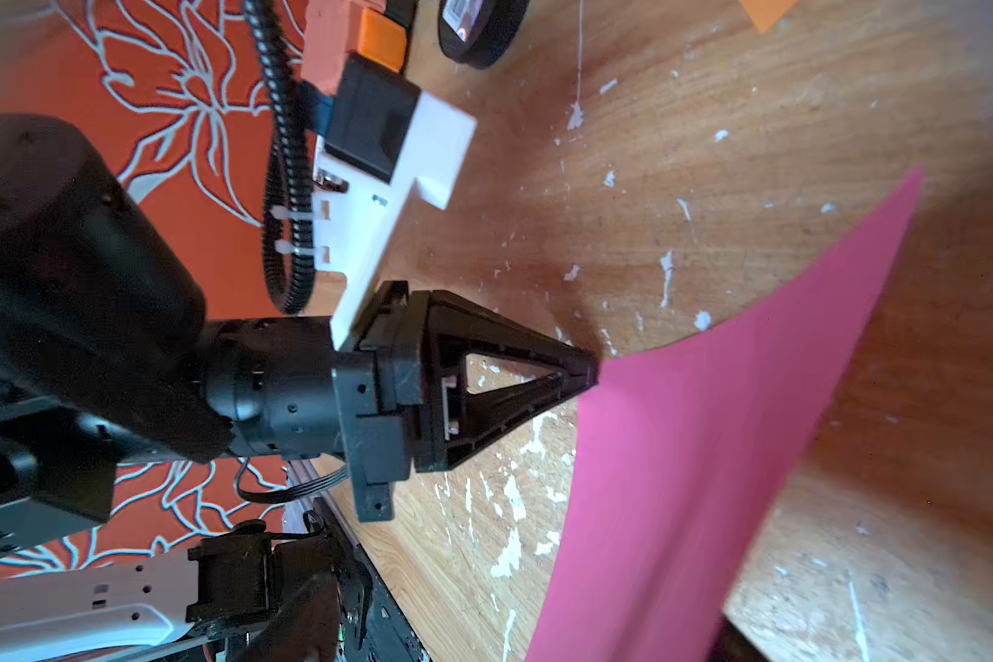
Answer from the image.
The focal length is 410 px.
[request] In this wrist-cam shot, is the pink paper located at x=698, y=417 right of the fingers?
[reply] yes
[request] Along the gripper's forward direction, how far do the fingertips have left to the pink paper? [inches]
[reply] 3 inches
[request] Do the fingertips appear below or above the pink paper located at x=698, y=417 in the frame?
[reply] below
